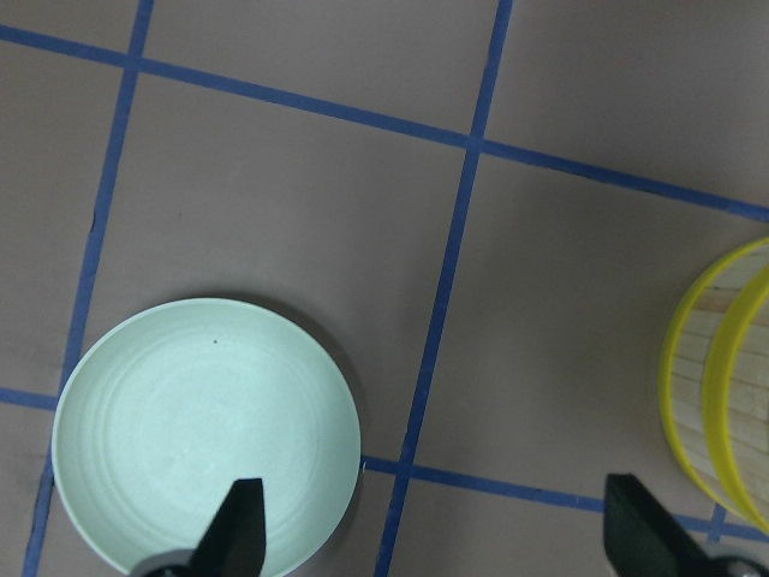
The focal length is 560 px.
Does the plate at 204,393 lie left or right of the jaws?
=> left
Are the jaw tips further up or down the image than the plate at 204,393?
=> down
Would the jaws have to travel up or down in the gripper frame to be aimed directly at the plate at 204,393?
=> down
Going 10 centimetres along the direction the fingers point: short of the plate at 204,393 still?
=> yes
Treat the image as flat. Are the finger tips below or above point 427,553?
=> above
